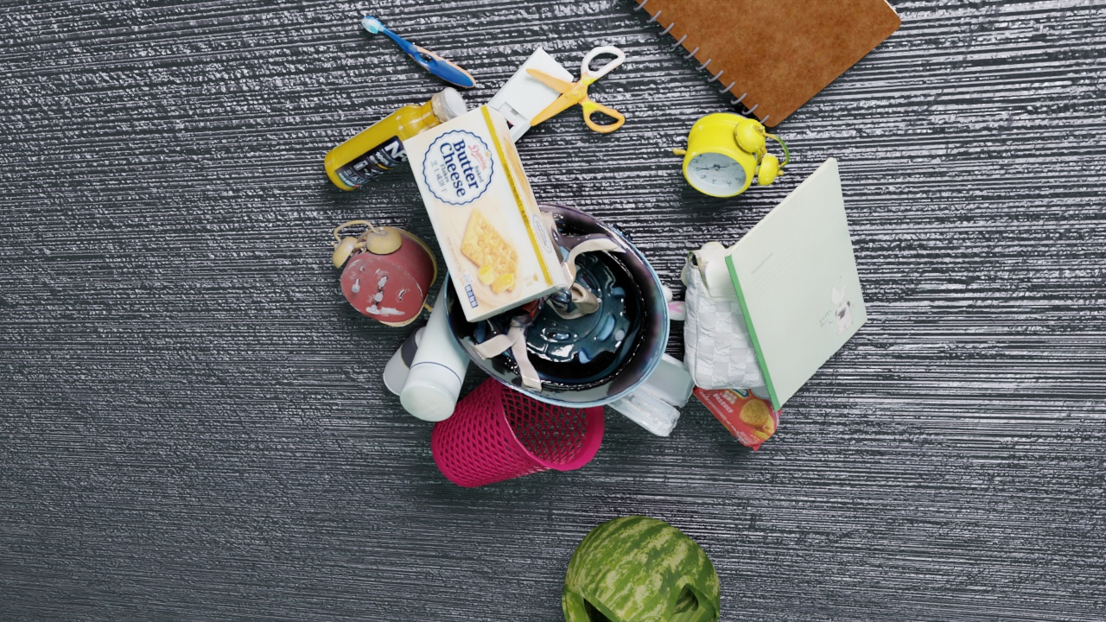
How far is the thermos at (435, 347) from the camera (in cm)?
99.3
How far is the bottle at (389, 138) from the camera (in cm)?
91.1
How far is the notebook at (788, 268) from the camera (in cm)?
91.4
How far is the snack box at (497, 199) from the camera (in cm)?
84.8
